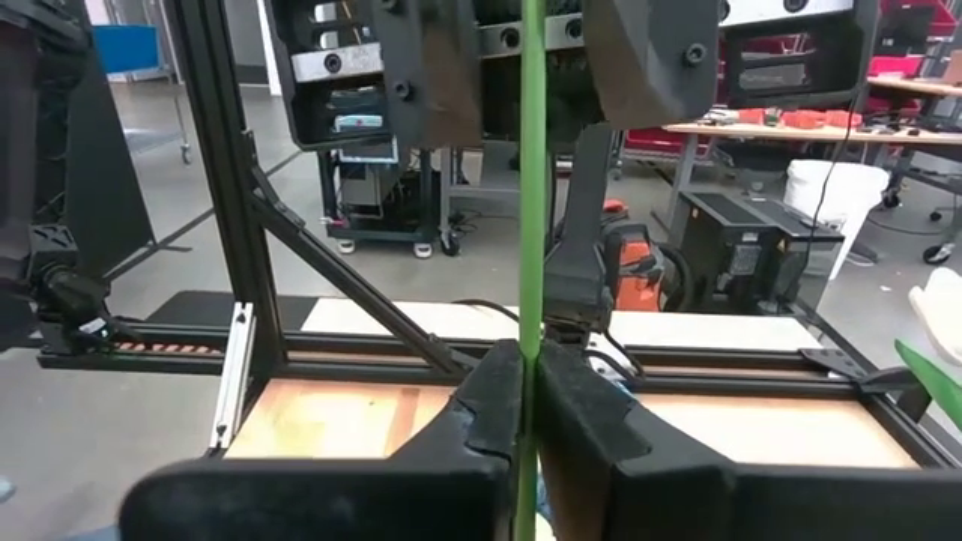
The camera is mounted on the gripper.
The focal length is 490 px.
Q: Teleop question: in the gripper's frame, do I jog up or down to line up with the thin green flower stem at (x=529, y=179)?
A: up
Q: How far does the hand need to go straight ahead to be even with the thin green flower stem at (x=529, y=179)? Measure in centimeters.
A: 0.8 centimeters
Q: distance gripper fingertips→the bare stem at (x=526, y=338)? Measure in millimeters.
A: 4 millimeters
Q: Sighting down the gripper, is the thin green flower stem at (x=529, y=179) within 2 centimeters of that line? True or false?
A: false
